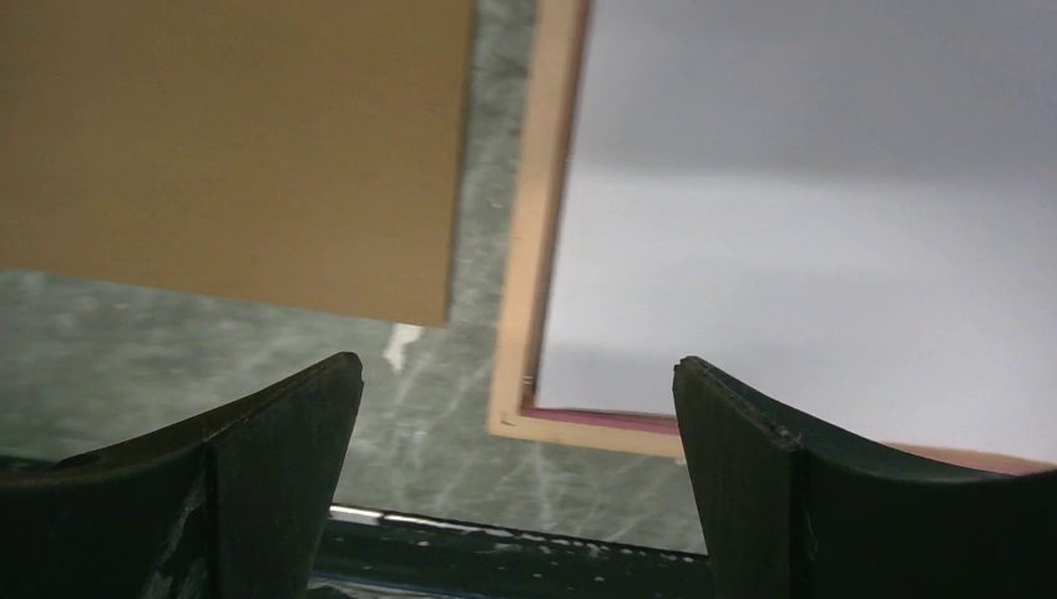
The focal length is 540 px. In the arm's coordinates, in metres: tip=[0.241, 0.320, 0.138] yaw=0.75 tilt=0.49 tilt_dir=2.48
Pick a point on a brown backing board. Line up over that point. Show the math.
Brown backing board: at (232, 131)
Going straight down, the gripper lands at: (546, 247)
Offset right in the picture ≈ -0.146 m
Offset up in the picture ≈ 0.050 m
Picture right, in the arm's axes = (cos(yaw), sin(yaw)) = (cos(0.75), sin(0.75)) = (0.732, 0.682)
Picture up, in the arm's axes = (-sin(yaw), cos(yaw)) = (-0.682, 0.732)
Move = offset right × picture right + offset up × picture up = -0.146 × (0.732, 0.682) + 0.050 × (-0.682, 0.732) = (-0.141, -0.063) m
Target = tip + move = (0.241, 0.320) + (-0.141, -0.063) = (0.100, 0.257) m
Length of the move = √((-0.141)² + (-0.063)²) = 0.154 m
Lined up to begin with (within 0.02 m)? 0.154 ≥ 0.02, so no
